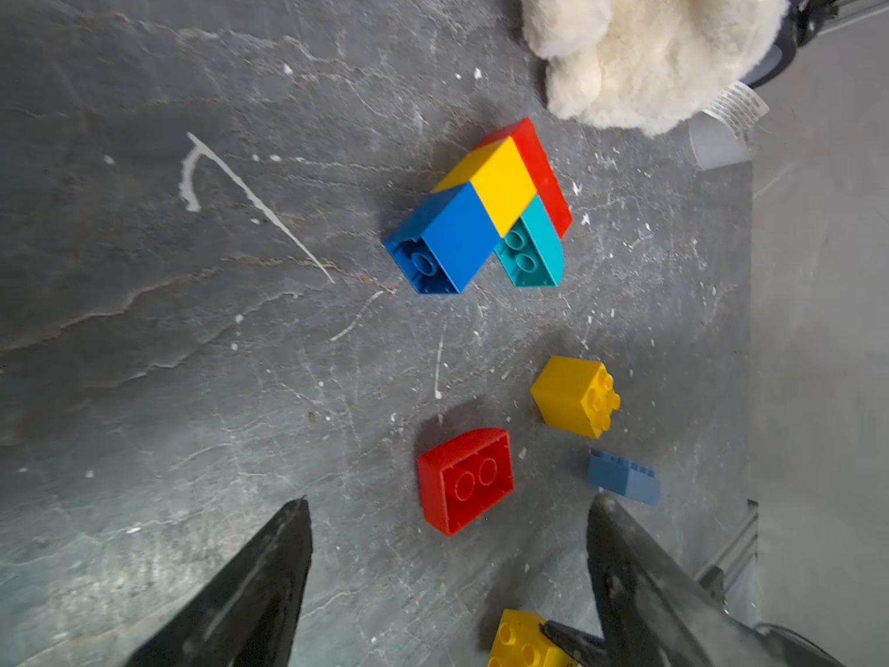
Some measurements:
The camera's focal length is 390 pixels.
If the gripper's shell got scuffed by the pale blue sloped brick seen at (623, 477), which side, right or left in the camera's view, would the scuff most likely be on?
right

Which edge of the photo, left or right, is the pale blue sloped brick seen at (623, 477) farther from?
left

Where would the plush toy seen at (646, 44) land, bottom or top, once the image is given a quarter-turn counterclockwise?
top

